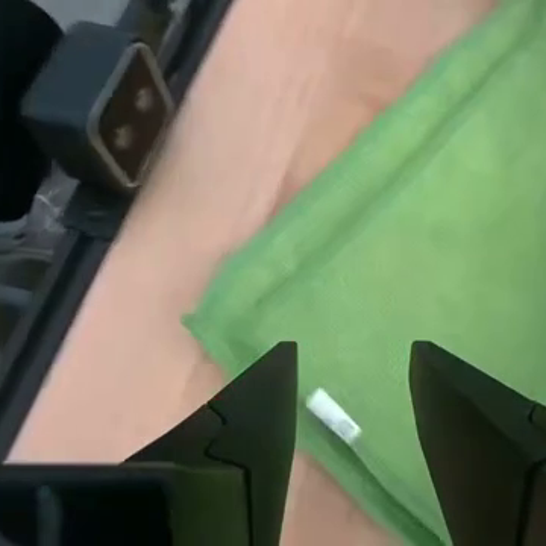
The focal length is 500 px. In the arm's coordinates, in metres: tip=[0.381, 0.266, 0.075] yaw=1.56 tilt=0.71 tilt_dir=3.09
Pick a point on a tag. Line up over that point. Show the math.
Tag: at (326, 410)
Going straight down, the gripper lands at: (334, 398)
Error right in the image ≈ -0.003 m
Error up in the image ≈ -0.005 m
Image right, in the arm's axes = (cos(yaw), sin(yaw)) = (cos(1.56), sin(1.56)) = (0.011, 1.000)
Image up, in the arm's axes = (-sin(yaw), cos(yaw)) = (-1.000, 0.011)
Move = error right × image right + error up × image up = -0.003 × (0.011, 1.000) + (-0.005) × (-1.000, 0.011) = (0.005, -0.003) m
Target = tip + move = (0.381, 0.266) + (0.005, -0.003) = (0.386, 0.263) m
Distance to move = √(0.005² + (-0.003)²) = 0.006 m
Lined up to begin with (within 0.02 m)? 0.006 < 0.02, so yes
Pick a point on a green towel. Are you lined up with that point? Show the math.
Green towel: at (498, 232)
Going straight down, the gripper lands at: (334, 398)
Error right in the image ≈ 0.072 m
Error up in the image ≈ 0.071 m
Image right, in the arm's axes = (cos(yaw), sin(yaw)) = (cos(1.56), sin(1.56)) = (0.011, 1.000)
Image up, in the arm's axes = (-sin(yaw), cos(yaw)) = (-1.000, 0.011)
Move = error right × image right + error up × image up = 0.072 × (0.011, 1.000) + 0.071 × (-1.000, 0.011) = (-0.070, 0.073) m
Target = tip + move = (0.381, 0.266) + (-0.070, 0.073) = (0.311, 0.339) m
Distance to move = √((-0.070)² + 0.073²) = 0.101 m
Lined up (within 0.02 m)? 0.101 ≥ 0.02, so no
